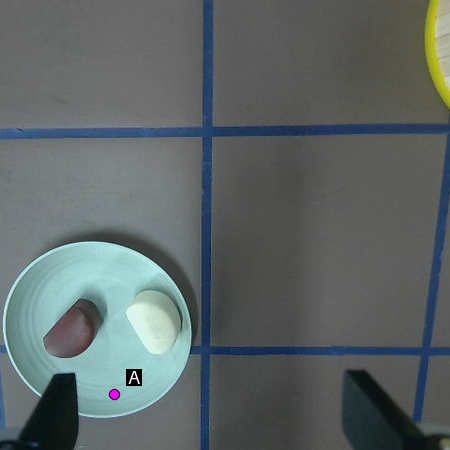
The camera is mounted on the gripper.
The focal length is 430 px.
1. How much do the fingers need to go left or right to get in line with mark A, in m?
Left 0.078 m.
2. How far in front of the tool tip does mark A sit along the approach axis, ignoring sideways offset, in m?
0.311 m.
